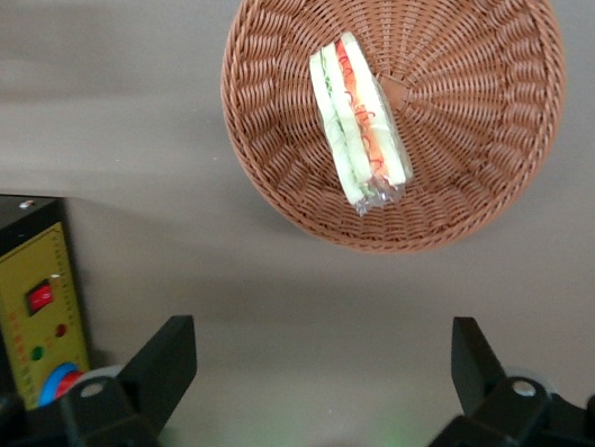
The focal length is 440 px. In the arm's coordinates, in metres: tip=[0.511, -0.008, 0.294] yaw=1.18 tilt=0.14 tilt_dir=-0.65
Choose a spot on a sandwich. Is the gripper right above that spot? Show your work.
Sandwich: at (359, 125)
Where the gripper would land: (350, 184)
Offset right in the image: about 0.007 m
Offset up in the image: about 0.041 m
Image right, in the arm's axes = (cos(yaw), sin(yaw)) = (cos(1.18), sin(1.18)) = (0.381, 0.925)
Image up, in the arm's axes = (-sin(yaw), cos(yaw)) = (-0.925, 0.381)
Move = offset right * image right + offset up * image up = 0.007 * (0.381, 0.925) + 0.041 * (-0.925, 0.381) = (-0.035, 0.022) m
New position = tip + move = (0.511, -0.008) + (-0.035, 0.022) = (0.476, 0.014) m
Length of the move = sqrt((-0.035)^2 + 0.022^2) = 0.041 m
Lined up (within 0.02 m)? 0.041 >= 0.02, so no
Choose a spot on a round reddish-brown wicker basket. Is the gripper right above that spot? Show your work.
Round reddish-brown wicker basket: at (481, 42)
Where the gripper would land: (350, 184)
Offset right in the image: about 0.116 m
Offset up in the image: about 0.102 m
Image right, in the arm's axes = (cos(yaw), sin(yaw)) = (cos(1.18), sin(1.18)) = (0.381, 0.925)
Image up, in the arm's axes = (-sin(yaw), cos(yaw)) = (-0.925, 0.381)
Move = offset right * image right + offset up * image up = 0.116 * (0.381, 0.925) + 0.102 * (-0.925, 0.381) = (-0.050, 0.146) m
New position = tip + move = (0.511, -0.008) + (-0.050, 0.146) = (0.461, 0.138) m
Length of the move = sqrt((-0.050)^2 + 0.146^2) = 0.154 m
Lined up (within 0.02 m)? 0.154 >= 0.02, so no
